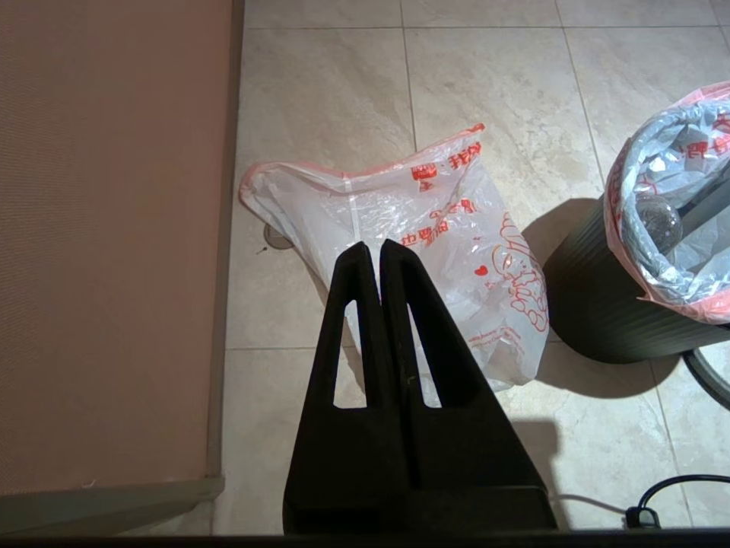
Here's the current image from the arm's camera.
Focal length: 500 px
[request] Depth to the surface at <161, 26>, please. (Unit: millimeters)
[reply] 467 mm.
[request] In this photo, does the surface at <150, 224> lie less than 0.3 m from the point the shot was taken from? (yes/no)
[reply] No.
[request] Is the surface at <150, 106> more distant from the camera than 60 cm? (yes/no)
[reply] No.
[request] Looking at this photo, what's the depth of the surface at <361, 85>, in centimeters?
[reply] 91.0 cm.
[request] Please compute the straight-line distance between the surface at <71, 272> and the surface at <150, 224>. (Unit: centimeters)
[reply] 13.9 cm.
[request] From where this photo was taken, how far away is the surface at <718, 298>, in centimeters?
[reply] 44.3 cm.
